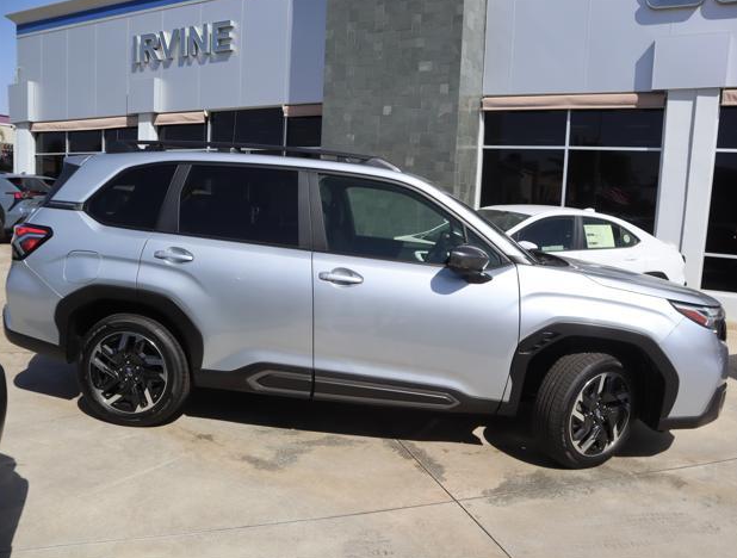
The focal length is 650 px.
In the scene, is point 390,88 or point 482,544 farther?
point 390,88

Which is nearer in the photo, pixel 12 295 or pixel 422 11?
pixel 12 295

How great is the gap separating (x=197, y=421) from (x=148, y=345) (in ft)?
2.24

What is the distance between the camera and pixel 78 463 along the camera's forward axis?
12.2ft

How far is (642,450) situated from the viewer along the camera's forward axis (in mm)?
4551

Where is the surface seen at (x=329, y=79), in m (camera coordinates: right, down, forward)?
(-0.76, -3.90, 12.62)

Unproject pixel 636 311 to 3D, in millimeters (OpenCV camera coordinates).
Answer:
(1617, 198, 3907)

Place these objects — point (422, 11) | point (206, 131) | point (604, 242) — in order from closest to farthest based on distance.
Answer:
point (604, 242) → point (422, 11) → point (206, 131)

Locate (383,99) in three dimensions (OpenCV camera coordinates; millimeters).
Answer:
(279, -3352, 12079)

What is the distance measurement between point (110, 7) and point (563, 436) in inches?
717

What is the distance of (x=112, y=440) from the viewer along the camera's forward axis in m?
4.04

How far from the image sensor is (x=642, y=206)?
11196 millimetres

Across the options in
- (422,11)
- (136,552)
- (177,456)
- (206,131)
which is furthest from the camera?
(206,131)

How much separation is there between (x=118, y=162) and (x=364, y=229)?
1.75 m

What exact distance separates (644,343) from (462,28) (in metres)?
8.65

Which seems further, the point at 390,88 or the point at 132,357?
the point at 390,88

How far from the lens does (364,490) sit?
359cm

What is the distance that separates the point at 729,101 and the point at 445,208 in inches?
331

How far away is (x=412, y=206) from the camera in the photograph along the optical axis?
4104 millimetres

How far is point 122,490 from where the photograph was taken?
343 cm

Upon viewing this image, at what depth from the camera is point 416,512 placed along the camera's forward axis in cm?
339

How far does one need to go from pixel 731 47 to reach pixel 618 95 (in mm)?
1761

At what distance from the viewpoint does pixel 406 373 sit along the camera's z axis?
3.90 metres
